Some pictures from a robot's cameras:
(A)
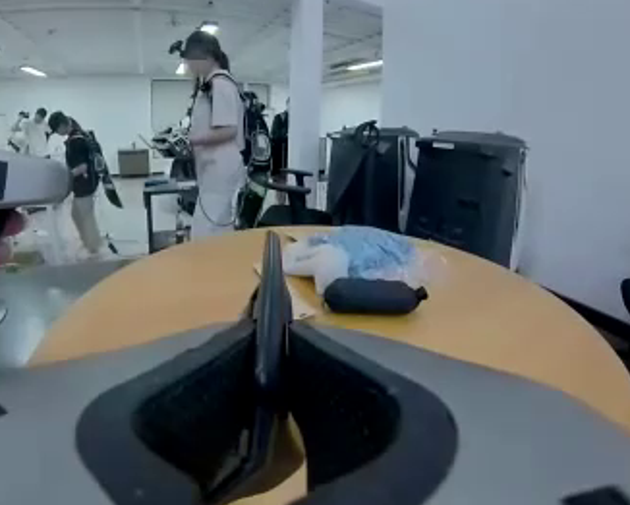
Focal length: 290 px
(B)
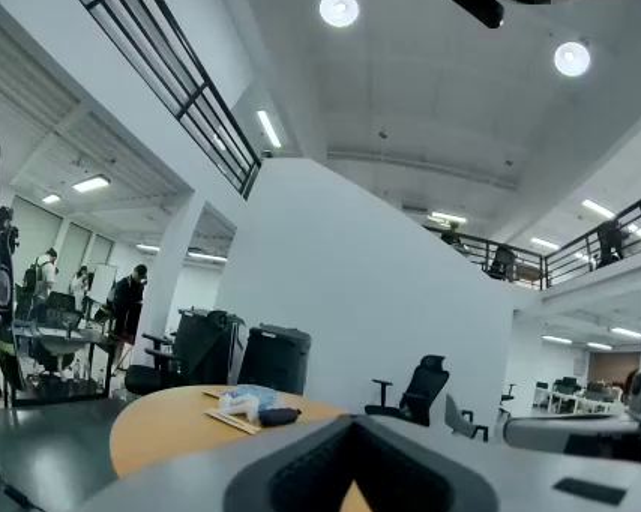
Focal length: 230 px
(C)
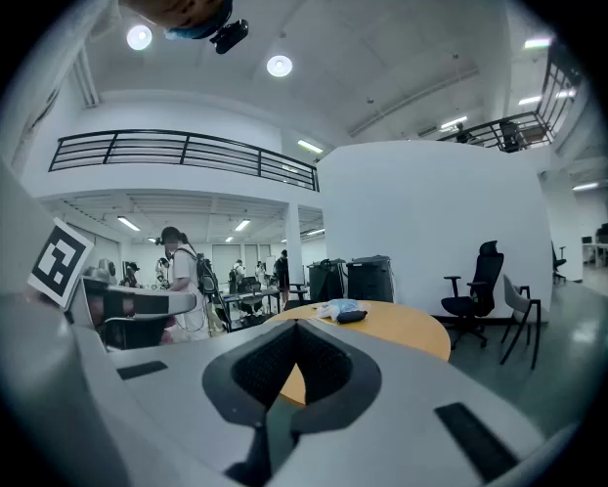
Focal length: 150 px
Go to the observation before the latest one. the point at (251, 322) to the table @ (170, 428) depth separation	2.3 m
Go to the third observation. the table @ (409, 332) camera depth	0.6 m
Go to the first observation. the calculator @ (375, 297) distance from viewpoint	0.5 m
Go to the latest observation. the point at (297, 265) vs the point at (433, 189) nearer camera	The point at (433, 189)
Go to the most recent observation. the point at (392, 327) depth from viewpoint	0.6 m
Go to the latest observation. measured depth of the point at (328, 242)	3.4 m
